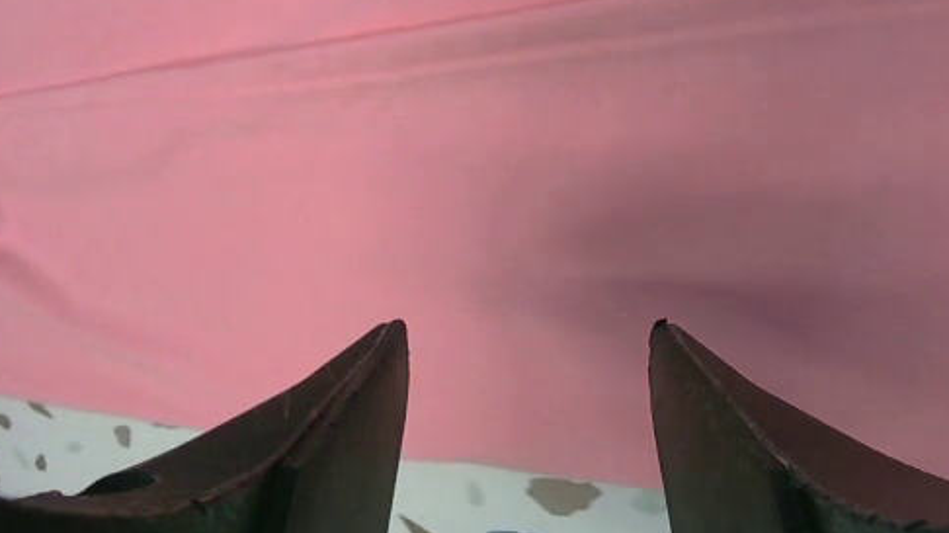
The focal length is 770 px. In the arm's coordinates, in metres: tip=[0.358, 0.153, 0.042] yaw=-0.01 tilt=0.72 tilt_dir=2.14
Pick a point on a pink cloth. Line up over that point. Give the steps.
Pink cloth: pixel (532, 63)
Where the gripper would land: (587, 291)
Offset right in the image ~ -0.014 m
Offset up in the image ~ 0.051 m
Image right, in the arm's axes = (cos(yaw), sin(yaw)) = (cos(-0.01), sin(-0.01)) = (1.000, -0.010)
Image up, in the arm's axes = (-sin(yaw), cos(yaw)) = (0.010, 1.000)
Move = offset right * image right + offset up * image up = -0.014 * (1.000, -0.010) + 0.051 * (0.010, 1.000) = (-0.013, 0.051) m
Target = tip + move = (0.358, 0.153) + (-0.013, 0.051) = (0.345, 0.204) m
Length of the move = sqrt((-0.013)**2 + 0.051**2) = 0.053 m
Already lined up (within 0.02 m)? 0.053 >= 0.02, so no
